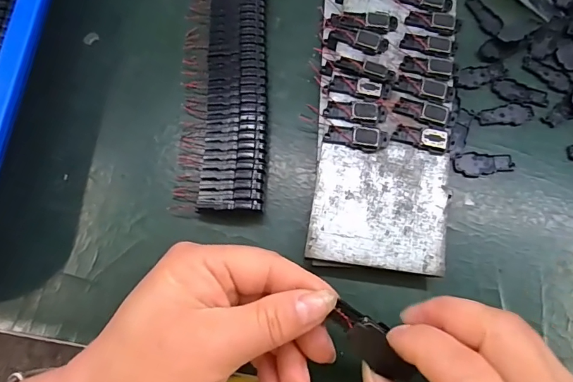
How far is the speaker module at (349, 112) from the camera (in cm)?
26.8
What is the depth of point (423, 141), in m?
0.26
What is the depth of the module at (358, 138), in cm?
26.4
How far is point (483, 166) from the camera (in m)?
0.28
